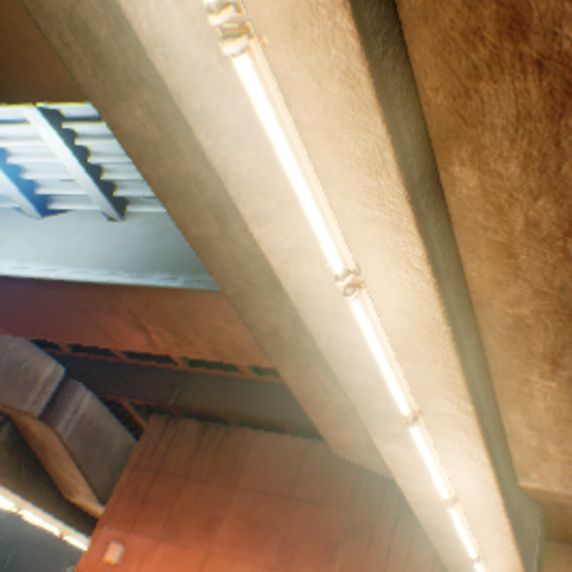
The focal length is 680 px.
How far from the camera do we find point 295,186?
16.0ft

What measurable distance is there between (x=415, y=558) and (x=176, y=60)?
12.4 m

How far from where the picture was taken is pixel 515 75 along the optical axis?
433 centimetres

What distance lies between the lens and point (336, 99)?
4250mm

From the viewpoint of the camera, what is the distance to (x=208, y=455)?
57.6 feet

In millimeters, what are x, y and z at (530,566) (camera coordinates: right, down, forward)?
(4311, 4885, 11624)

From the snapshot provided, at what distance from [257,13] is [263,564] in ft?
44.9

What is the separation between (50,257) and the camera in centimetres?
1178

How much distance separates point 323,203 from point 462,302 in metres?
1.97

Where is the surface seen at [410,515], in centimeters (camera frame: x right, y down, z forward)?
(278, 494, 1469)

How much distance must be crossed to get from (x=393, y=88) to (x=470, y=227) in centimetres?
179

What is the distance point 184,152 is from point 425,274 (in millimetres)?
2449

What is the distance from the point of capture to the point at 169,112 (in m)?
5.87

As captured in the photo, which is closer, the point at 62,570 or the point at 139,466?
the point at 139,466

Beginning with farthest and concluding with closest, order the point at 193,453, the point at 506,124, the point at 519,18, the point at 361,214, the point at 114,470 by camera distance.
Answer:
the point at 114,470 → the point at 193,453 → the point at 361,214 → the point at 506,124 → the point at 519,18

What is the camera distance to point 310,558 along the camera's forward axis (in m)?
15.0

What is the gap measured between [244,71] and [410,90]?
1207mm

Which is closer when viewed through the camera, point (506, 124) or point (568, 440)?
point (506, 124)

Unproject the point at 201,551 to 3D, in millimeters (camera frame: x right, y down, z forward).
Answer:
(-1779, 5985, 16043)

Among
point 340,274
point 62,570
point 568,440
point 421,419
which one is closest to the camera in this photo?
point 340,274

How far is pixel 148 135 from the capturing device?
20.4ft

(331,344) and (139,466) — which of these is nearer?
(331,344)

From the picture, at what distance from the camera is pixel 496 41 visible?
4.18 meters
